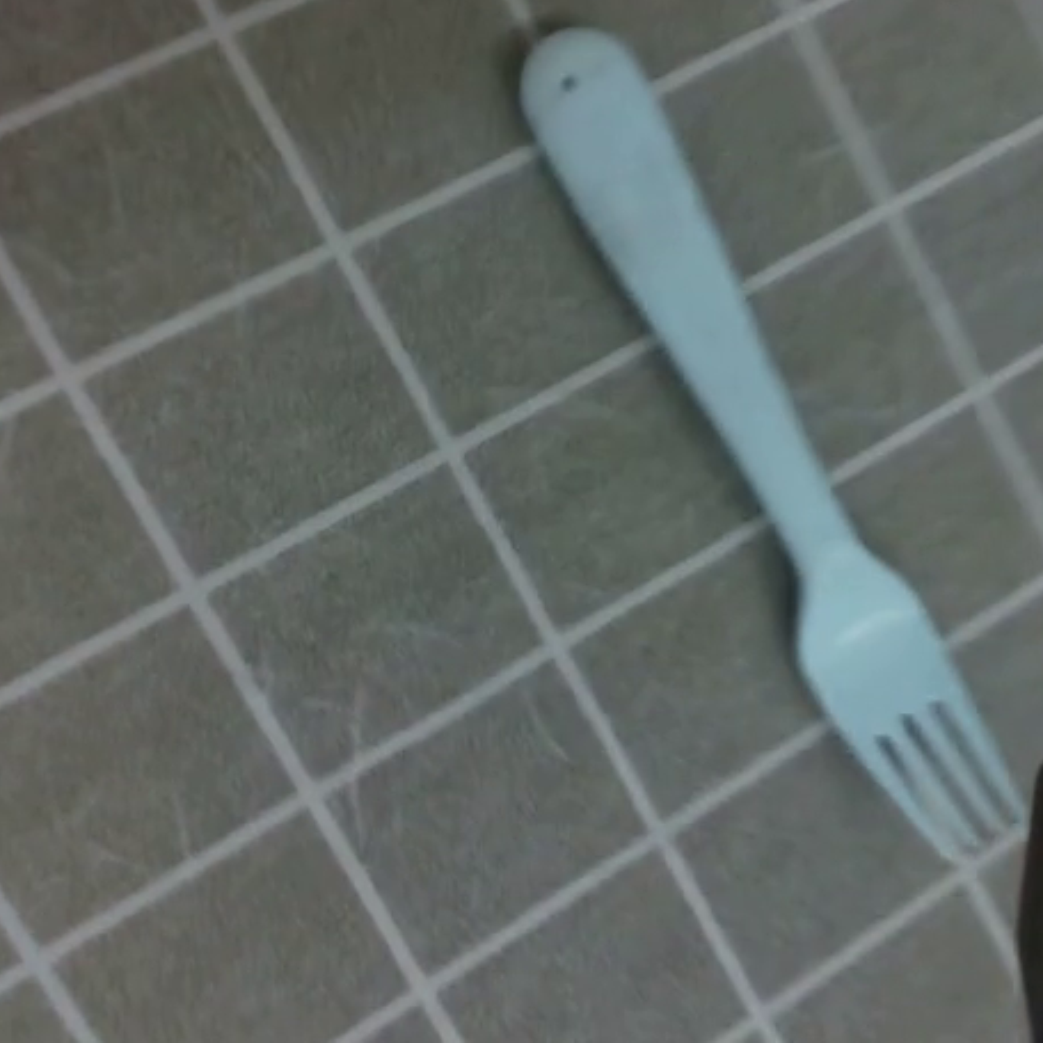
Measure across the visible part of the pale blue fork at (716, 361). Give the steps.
Real span: about 18.2 cm
Opposite edges: (547, 38), (975, 854)
Span in pixels = sqrt((975 - 547)^2 + (854 - 38)^2) = 921 px
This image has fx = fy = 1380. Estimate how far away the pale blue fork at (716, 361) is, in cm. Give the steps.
Distance from the camera = focal length * real span / span in pixels = 1380 * 18.2 / 921 = 27.3 cm
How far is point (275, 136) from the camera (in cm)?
24.8
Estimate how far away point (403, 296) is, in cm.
25.4
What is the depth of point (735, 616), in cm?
26.9
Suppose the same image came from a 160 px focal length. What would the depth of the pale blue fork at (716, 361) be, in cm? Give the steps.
Distance from the camera = focal length * real span / span in pixels = 160 * 18.2 / 921 = 3.2 cm
